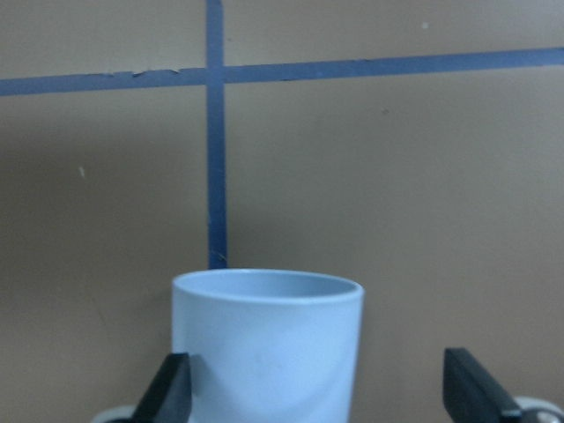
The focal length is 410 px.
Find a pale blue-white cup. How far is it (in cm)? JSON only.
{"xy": [269, 337], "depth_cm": 14.0}
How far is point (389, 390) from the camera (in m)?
0.206
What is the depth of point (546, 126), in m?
0.218
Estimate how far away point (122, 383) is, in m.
0.209
